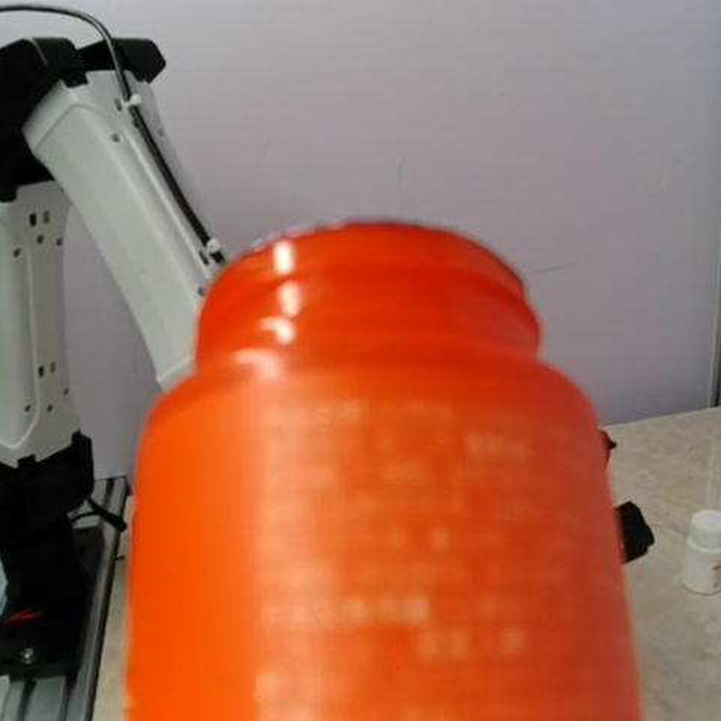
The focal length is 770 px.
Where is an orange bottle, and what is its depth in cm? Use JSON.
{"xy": [375, 530], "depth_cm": 5.8}
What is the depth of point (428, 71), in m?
0.745
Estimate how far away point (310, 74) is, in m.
0.721
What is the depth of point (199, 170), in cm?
72.5
